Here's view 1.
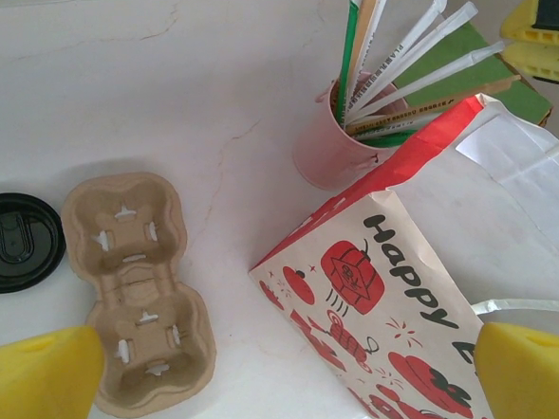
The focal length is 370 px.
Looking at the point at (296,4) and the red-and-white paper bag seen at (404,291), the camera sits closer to the red-and-white paper bag seen at (404,291).
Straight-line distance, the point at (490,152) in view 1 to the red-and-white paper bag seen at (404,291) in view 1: 12.4 centimetres.
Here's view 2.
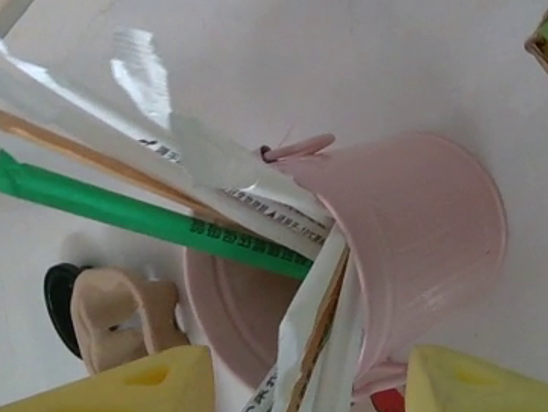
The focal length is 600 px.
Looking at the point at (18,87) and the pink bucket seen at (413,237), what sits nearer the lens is the point at (18,87).
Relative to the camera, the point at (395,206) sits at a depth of 21.8 centimetres.
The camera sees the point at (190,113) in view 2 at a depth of 41.6 centimetres.
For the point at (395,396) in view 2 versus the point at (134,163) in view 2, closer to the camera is the point at (134,163) in view 2.
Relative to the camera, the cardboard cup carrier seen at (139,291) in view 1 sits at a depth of 33.1 centimetres.
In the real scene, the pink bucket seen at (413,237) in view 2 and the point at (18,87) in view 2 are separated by 14.0 centimetres, point to point.
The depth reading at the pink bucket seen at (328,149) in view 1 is 39.3 centimetres.
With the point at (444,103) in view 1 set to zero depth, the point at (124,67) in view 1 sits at 9.9 centimetres.
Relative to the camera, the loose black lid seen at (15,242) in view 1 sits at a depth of 34.6 centimetres.
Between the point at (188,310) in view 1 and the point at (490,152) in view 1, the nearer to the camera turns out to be the point at (490,152) in view 1.
